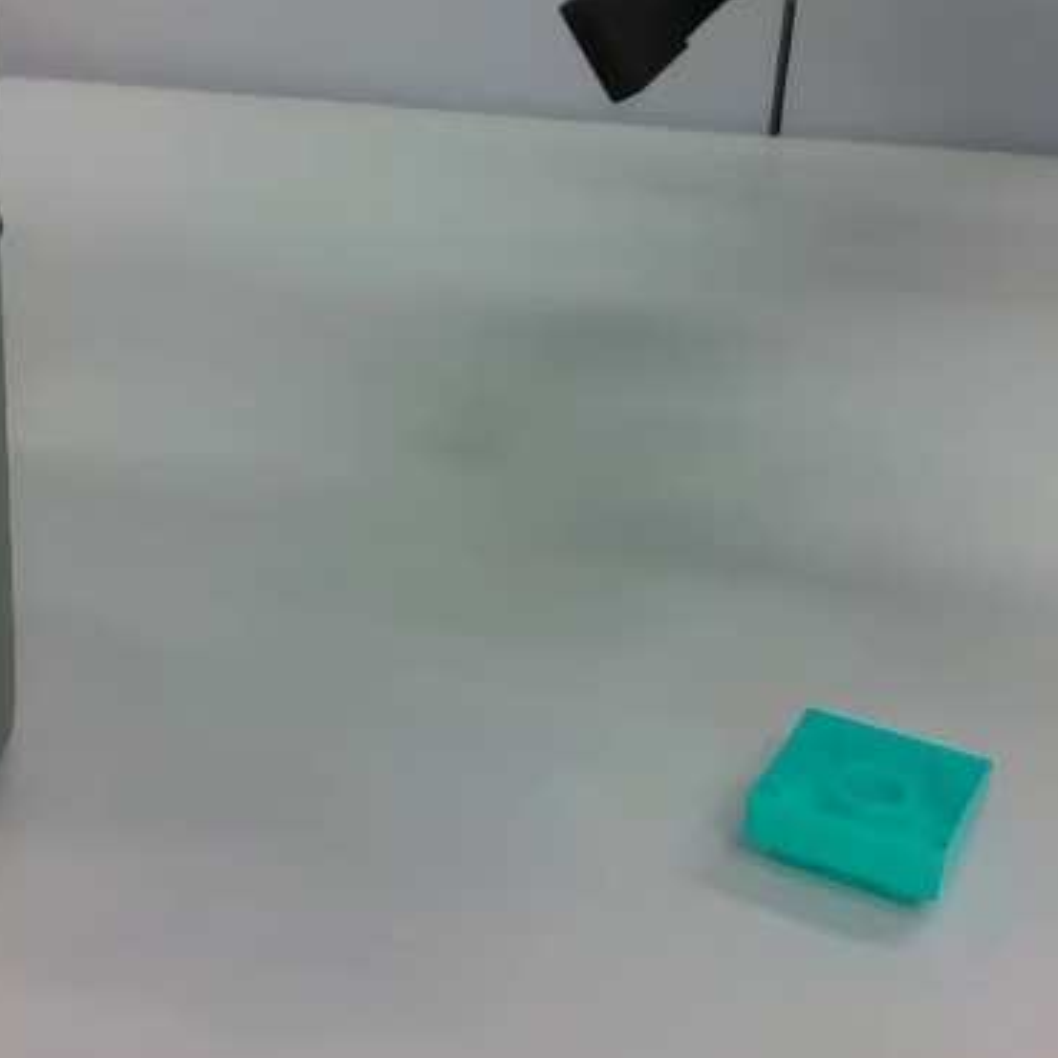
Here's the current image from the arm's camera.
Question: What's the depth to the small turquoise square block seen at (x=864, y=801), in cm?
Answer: Somewhere near 28.3 centimetres.

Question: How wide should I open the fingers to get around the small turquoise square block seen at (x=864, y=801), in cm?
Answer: Looks like 3.1 centimetres.

